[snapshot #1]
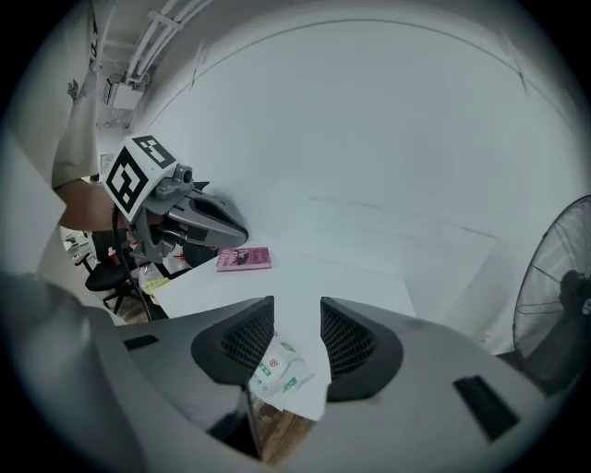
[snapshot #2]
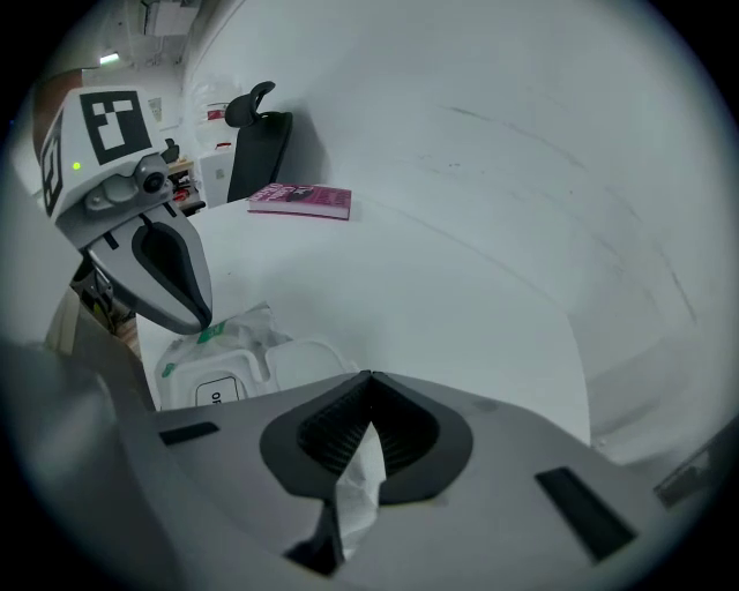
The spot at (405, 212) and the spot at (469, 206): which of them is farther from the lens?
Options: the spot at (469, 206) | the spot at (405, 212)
the spot at (405, 212)
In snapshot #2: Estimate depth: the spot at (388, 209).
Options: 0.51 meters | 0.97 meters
0.51 meters
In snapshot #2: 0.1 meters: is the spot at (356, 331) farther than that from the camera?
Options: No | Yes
Yes
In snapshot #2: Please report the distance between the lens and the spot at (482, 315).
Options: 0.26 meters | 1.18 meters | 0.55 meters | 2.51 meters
0.26 meters
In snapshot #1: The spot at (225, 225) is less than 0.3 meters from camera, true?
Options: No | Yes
Yes
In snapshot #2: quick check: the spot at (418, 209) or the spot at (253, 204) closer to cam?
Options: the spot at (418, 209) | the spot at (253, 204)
the spot at (253, 204)
